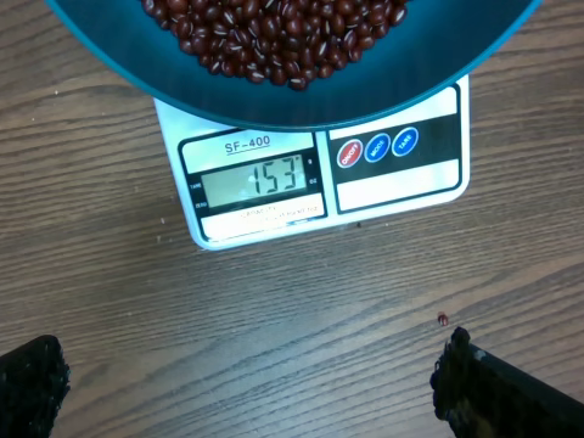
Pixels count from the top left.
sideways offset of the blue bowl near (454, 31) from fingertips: right 2.7 in
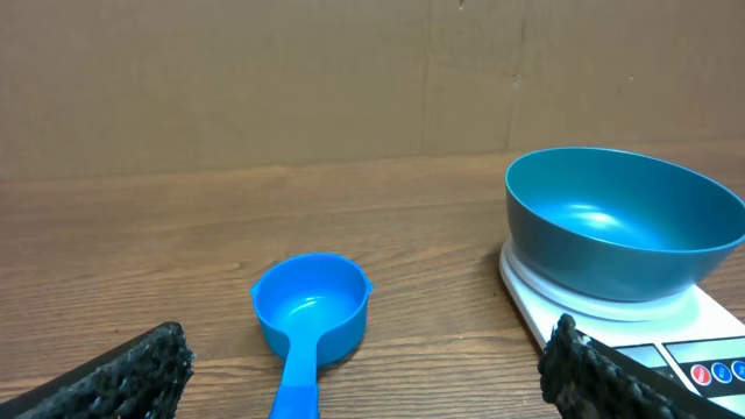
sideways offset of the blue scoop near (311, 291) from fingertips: left 2.1 in
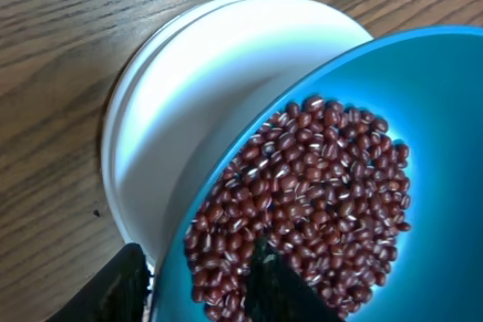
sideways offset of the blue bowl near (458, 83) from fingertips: right 3.5 in
